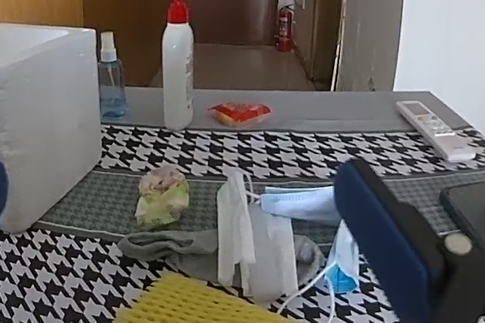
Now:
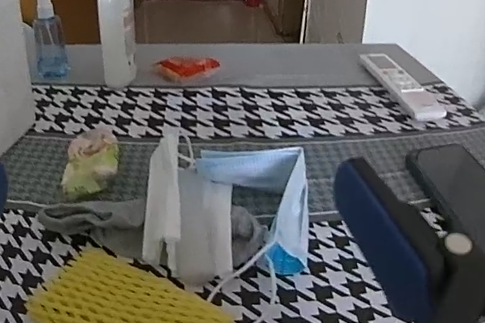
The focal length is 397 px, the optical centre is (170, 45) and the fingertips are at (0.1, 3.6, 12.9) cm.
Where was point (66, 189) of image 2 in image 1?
[143, 220]
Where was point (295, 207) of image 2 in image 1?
[348, 237]
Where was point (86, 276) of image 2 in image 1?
[169, 294]
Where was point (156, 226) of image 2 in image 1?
[231, 252]
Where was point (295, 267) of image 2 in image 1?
[348, 287]
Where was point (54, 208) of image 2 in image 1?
[136, 237]
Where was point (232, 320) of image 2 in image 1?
out of view
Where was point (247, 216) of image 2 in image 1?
[309, 244]
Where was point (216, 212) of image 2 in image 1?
[280, 241]
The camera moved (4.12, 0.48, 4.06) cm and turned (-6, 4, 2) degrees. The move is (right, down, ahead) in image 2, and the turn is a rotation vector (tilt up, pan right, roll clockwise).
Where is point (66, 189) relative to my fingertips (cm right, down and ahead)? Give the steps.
Same point in image 1: (143, 220)
Lens distortion: too large to triangulate
Estimated depth: about 30.5 cm
Right of the camera: about -8.5 cm
Down from the camera: about 11.9 cm
Offset = (right, down, depth) - fingertips = (-8.5, 11.9, 30.5) - (0.1, 3.6, 12.9) = (-8.6, 8.3, 17.6) cm
Would closing now pinch that exact spot? no
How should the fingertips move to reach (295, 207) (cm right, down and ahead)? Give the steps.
Same point in image 1: (348, 237)
Lens distortion: too large to triangulate
Estimated depth: about 25.5 cm
Right of the camera: about 8.9 cm
Down from the camera: about 11.5 cm
Offset = (right, down, depth) - fingertips = (8.9, 11.5, 25.5) - (0.1, 3.6, 12.9) = (8.8, 7.9, 12.6) cm
Would closing now pinch that exact spot? no
